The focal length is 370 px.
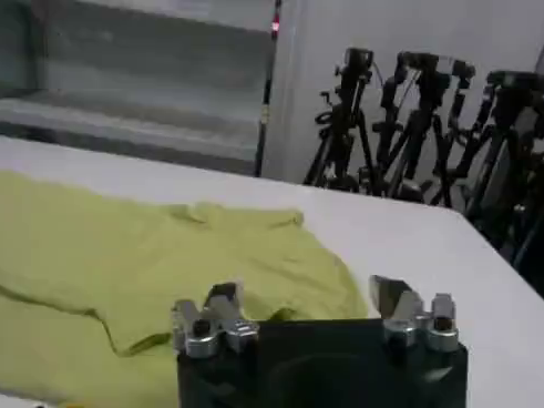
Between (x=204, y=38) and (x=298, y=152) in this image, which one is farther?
(x=298, y=152)

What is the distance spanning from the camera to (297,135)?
1617 mm

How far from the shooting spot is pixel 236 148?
1104mm

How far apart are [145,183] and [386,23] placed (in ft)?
4.255

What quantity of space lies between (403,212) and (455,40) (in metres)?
1.211

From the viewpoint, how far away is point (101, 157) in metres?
0.676

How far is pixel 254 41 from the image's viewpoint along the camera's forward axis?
136.0 cm

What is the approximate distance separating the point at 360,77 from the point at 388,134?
0.232 metres

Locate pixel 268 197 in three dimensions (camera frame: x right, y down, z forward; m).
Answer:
(-0.004, -0.010, 0.600)

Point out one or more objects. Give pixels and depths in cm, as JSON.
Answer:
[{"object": "shirt", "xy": [108, 266], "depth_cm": 37.0}]

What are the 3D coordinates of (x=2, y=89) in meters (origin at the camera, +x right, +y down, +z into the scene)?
(-0.924, -0.394, 1.338)

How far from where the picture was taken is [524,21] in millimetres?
1418

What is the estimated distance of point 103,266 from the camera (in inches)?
14.52

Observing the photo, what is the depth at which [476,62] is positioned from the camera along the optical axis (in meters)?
1.489

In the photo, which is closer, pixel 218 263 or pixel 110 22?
pixel 218 263

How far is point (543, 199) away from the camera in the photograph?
118.3cm

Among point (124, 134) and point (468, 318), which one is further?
point (124, 134)

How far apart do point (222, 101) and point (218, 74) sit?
97mm
